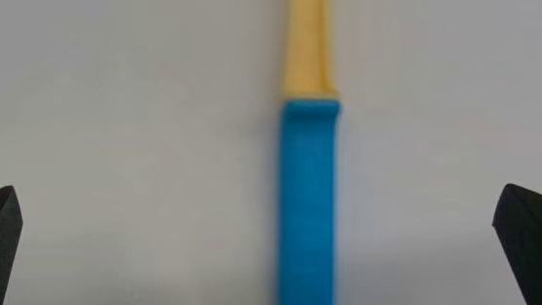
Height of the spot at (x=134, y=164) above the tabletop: 0 cm
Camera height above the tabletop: 17 cm
